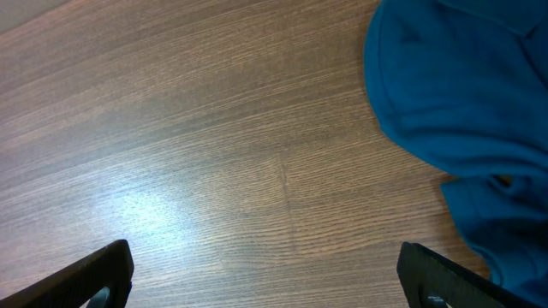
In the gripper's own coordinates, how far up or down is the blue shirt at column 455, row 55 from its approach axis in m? Up by 0.050 m.
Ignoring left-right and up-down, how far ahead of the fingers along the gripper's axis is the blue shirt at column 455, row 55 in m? 0.171 m.
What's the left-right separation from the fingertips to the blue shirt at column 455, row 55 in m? Right by 0.152 m.
